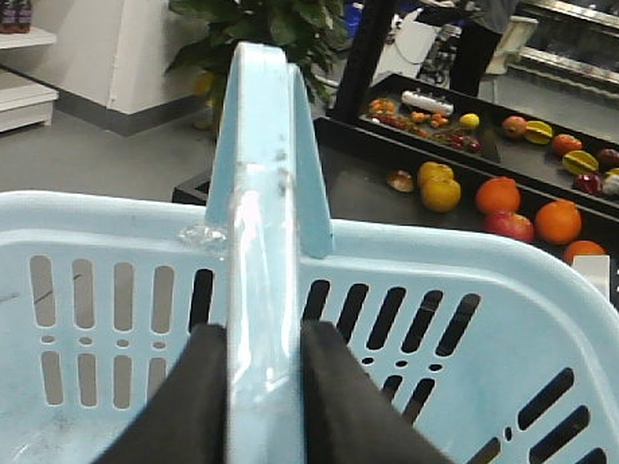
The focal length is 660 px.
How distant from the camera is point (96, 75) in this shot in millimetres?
3062

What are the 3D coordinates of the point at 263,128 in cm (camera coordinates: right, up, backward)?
(-1.1, 2.4, -15.3)

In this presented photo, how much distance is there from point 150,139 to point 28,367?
3.04m

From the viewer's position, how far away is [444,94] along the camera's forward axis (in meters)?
2.34

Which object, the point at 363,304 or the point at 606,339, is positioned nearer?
the point at 606,339

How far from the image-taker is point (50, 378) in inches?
12.90

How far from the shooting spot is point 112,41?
295.5cm

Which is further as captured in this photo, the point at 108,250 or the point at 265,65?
the point at 108,250

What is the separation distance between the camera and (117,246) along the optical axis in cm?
25.6

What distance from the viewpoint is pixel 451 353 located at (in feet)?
1.07

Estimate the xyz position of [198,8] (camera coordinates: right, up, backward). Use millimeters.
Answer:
(-508, 1026, -2992)

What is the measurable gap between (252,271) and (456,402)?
8.96 inches

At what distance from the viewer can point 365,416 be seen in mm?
88

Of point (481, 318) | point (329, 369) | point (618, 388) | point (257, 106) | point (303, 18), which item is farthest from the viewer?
point (303, 18)

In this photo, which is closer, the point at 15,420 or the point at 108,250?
the point at 108,250

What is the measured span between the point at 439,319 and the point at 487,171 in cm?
144.7

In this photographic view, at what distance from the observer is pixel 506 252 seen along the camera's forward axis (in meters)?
0.28

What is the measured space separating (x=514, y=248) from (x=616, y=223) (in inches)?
55.20

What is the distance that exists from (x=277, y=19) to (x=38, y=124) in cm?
120.3

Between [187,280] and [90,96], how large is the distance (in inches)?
121.14

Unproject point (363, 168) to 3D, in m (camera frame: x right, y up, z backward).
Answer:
(0.132, 0.153, -1.619)

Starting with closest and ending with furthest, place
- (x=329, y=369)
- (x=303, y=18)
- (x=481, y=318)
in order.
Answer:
1. (x=329, y=369)
2. (x=481, y=318)
3. (x=303, y=18)

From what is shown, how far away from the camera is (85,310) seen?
33.0cm
